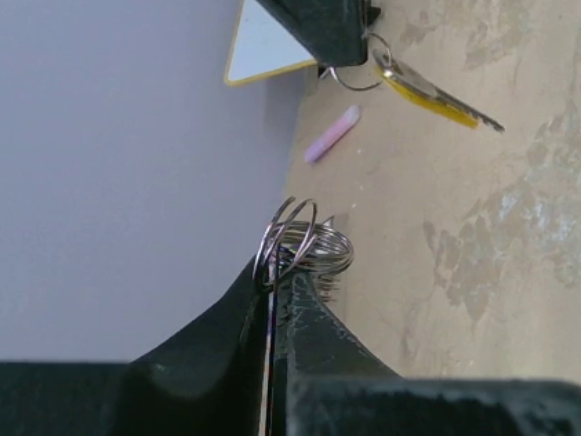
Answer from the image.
Question: Please tell me whether point [111, 129] or point [504, 377] is farther from the camera.
Answer: point [111, 129]

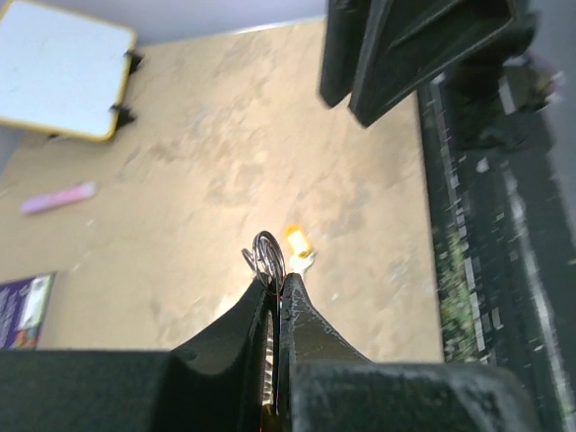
Question: Please tell me whether point [566, 52] or point [39, 387] is farther from the camera.
Answer: point [566, 52]

